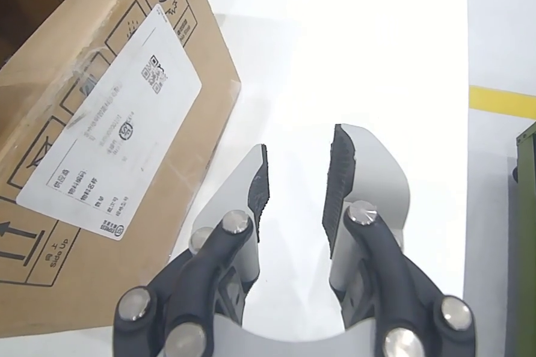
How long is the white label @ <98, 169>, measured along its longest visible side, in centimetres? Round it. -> 13 cm.
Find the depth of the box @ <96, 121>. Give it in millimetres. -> 154 mm.
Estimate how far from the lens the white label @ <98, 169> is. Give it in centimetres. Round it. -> 16 cm.
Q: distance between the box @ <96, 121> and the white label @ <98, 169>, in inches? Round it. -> 1 in.
